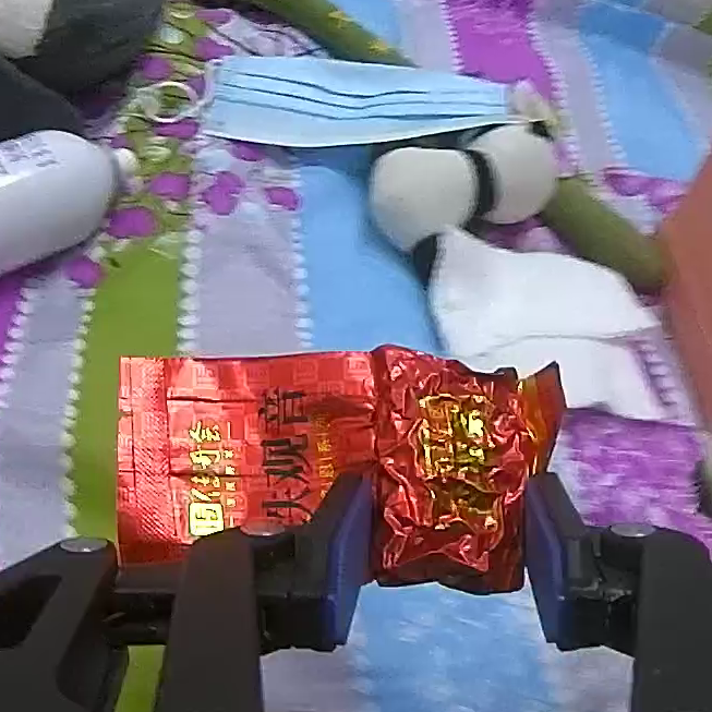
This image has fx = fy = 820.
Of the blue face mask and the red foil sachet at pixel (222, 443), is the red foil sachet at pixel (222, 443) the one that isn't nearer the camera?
no
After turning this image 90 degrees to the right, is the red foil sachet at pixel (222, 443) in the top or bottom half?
top
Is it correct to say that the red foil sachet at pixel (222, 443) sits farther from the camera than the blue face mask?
no
